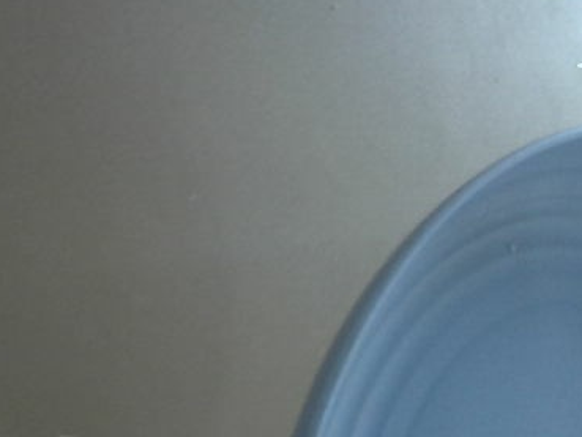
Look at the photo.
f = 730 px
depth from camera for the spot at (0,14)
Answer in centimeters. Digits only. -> 25.5
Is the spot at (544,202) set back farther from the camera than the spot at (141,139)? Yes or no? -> No
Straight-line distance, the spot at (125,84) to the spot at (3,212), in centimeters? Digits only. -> 7.0
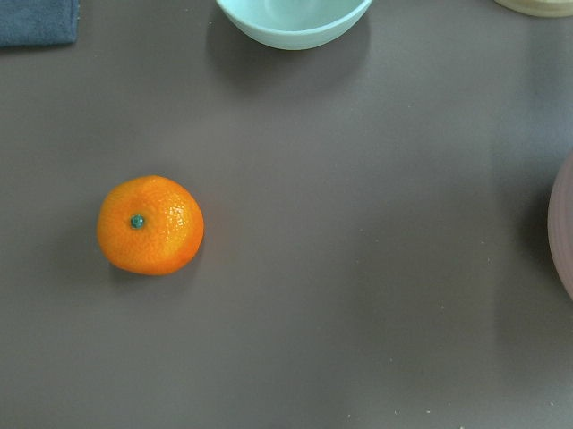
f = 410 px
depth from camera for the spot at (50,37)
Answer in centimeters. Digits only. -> 35.2
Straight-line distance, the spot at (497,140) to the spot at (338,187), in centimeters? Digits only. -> 12.8
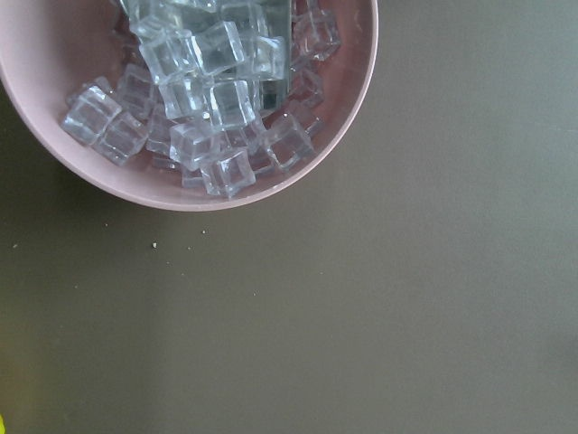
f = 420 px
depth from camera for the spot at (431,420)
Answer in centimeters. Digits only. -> 34.4
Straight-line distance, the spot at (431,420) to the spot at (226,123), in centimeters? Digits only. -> 29.0
